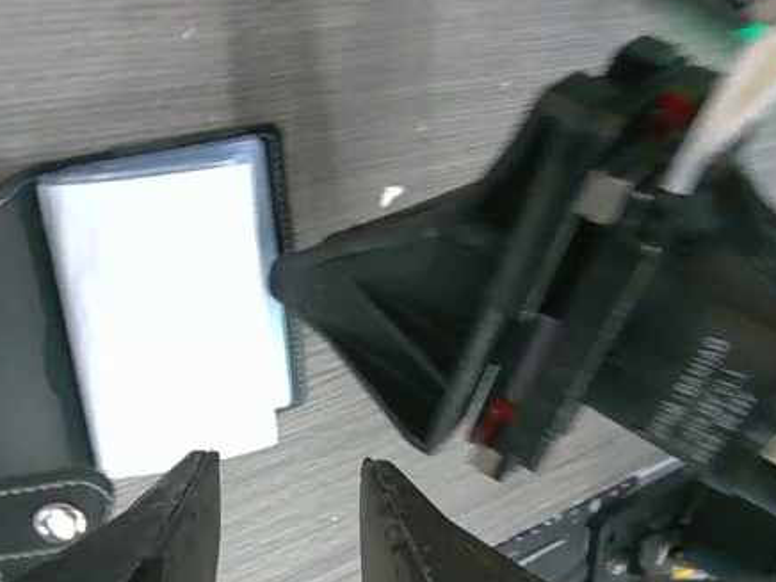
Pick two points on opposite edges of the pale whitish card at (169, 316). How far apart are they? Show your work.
Actual size ≈ 6.1 cm
Edge pixels: (68, 330), (265, 303)
Size in pixels = √((265 - 68)² + (330 - 303)²) = 199 px
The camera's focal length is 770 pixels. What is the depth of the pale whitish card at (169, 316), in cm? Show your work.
Distance from the camera = focal length · actual size / size in pixels = 770 · 6.1 / 199 = 23.6 cm
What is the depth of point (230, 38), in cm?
23.7
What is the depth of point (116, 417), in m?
0.243
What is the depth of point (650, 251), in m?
0.146
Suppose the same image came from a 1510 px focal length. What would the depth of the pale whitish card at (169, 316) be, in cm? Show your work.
Distance from the camera = focal length · actual size / size in pixels = 1510 · 6.1 / 199 = 46.3 cm
